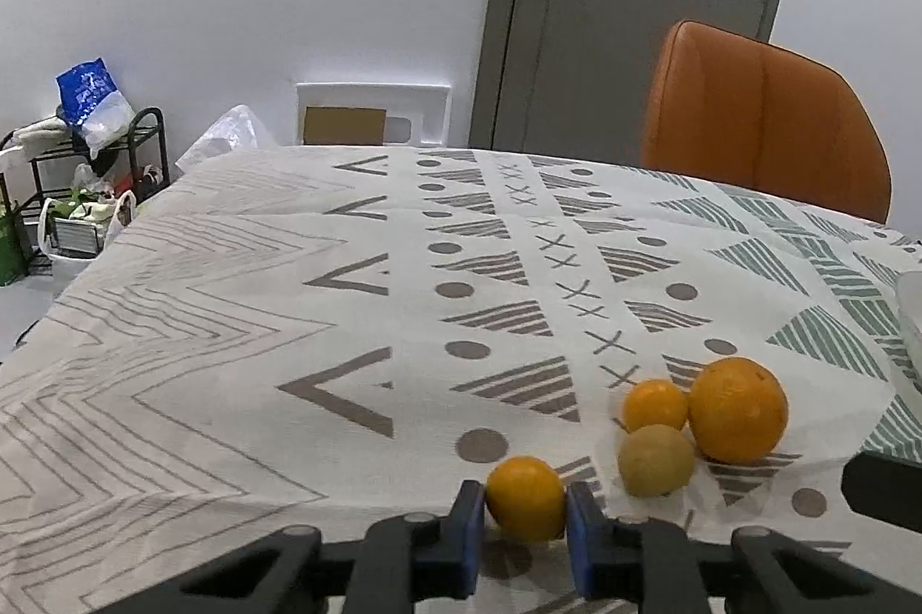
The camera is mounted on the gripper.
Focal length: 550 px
Prompt: In the actual world, the big orange at 739,411 is how far from the small orange at 528,498, in cm? A rough figure will do.
Response: About 9 centimeters

Prompt: Tell me how wide the yellow-green fruit is. Report lengths in cm. A rough figure will do.
Response: About 3 centimeters

Prompt: Between the yellow-green fruit and the small orange at 528,498, which is nearer the lens?
Response: The small orange

